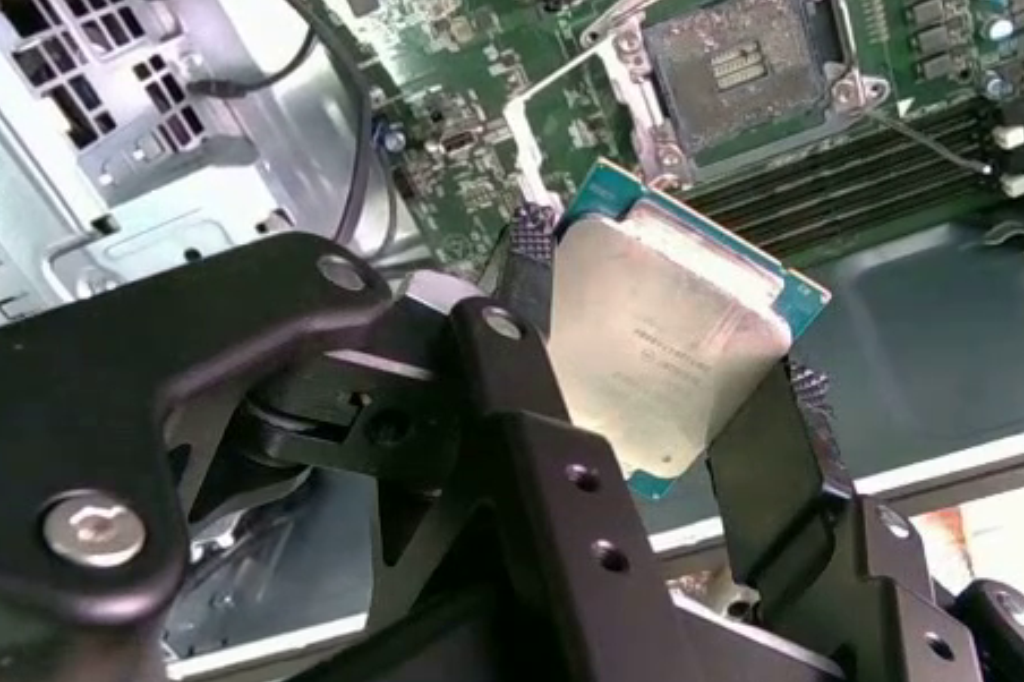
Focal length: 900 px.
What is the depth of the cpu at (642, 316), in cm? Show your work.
Actual span ≈ 4.0 cm
Opposite edges: (553, 241), (744, 401)
Span in the image = √((744 − 553)² + (401 − 241)²) = 249 px
Depth = focal length × actual span ÷ span in the image = 900 × 4.0 ÷ 249 = 14.5 cm
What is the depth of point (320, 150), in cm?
37.4
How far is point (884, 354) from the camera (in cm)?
32.0
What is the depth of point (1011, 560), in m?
0.506
